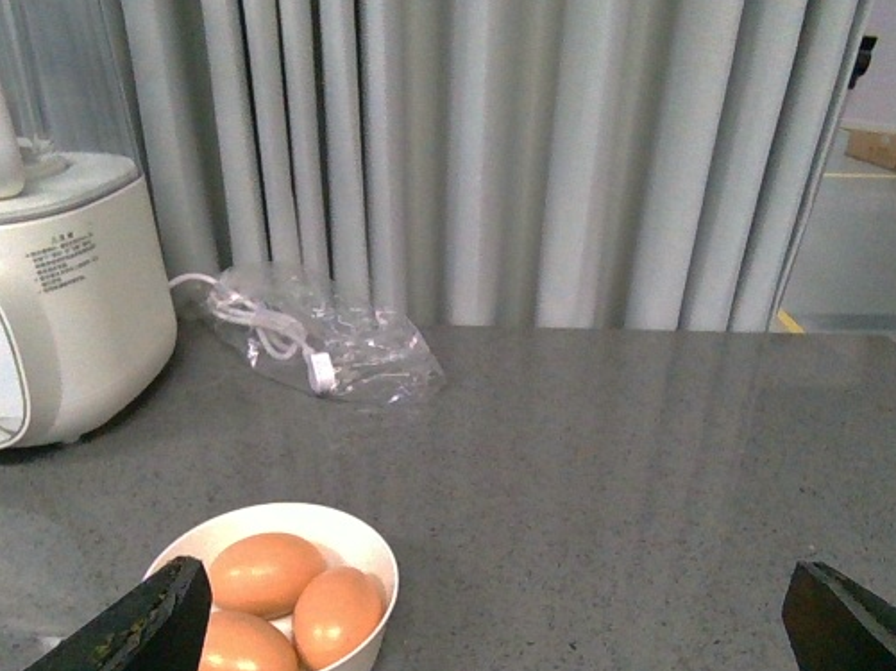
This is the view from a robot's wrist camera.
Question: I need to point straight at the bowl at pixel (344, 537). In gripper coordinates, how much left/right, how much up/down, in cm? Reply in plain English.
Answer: It's 5.2 centimeters left and 17.3 centimeters down.

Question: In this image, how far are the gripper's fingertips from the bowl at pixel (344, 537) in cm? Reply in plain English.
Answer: approx 28.5 centimeters

